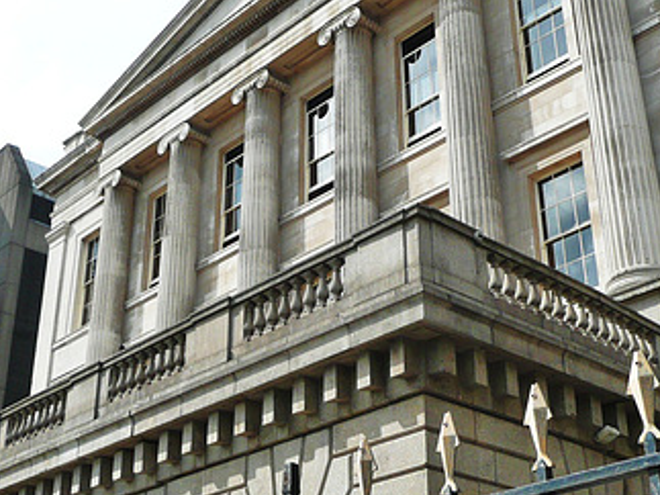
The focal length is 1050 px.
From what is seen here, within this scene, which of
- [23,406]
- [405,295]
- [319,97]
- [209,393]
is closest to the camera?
[405,295]

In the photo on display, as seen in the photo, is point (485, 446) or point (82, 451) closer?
point (485, 446)

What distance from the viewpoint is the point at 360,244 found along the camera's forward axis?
13787 mm

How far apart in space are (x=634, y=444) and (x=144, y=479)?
7.56 m

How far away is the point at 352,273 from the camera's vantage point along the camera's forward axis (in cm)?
1373

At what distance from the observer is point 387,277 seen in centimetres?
1312

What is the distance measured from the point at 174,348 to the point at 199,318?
2.70 ft

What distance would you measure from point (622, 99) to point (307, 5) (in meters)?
10.9

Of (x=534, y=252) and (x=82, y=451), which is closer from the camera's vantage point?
(x=82, y=451)

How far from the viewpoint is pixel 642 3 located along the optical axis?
20.8m

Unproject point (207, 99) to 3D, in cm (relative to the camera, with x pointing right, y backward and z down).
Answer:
(-352, -3006, -425)

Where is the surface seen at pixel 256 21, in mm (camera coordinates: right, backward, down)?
(-2051, -29176, -6304)

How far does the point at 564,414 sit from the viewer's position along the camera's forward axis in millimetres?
14281

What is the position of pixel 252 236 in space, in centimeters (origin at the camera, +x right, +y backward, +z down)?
(-196, -2659, -29)

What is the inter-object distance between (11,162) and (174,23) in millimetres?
24396

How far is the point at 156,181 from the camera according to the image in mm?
32756

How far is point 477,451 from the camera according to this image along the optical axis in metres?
12.8

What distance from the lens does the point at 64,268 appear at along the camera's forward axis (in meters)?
36.1

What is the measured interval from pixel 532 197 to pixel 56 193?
2231cm

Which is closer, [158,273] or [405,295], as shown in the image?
[405,295]

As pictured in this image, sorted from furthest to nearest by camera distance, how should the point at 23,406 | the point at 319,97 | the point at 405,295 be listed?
1. the point at 319,97
2. the point at 23,406
3. the point at 405,295

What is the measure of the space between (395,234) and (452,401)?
219 centimetres

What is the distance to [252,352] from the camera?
14.5 meters
